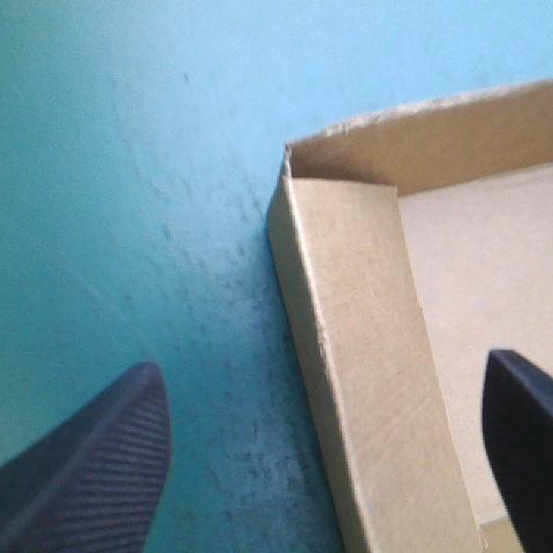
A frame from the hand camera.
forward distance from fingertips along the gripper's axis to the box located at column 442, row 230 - 0.192 meters
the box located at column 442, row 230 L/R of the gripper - right
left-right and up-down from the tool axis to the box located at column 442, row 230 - 0.068 meters to the right, 0.029 meters down
